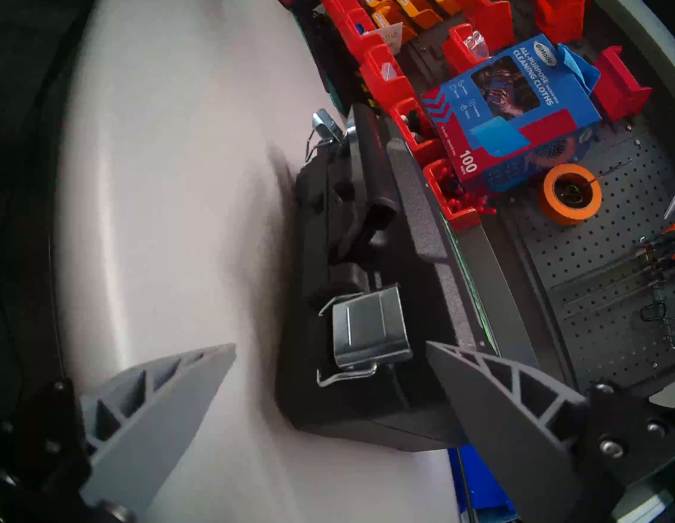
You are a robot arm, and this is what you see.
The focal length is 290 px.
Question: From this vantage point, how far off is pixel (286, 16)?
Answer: The depth is 60.9 centimetres.

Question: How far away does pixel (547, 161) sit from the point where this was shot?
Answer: Its depth is about 46.7 centimetres.

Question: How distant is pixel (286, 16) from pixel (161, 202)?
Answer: Just about 71.9 centimetres.

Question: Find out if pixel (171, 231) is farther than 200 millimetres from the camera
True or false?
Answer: false

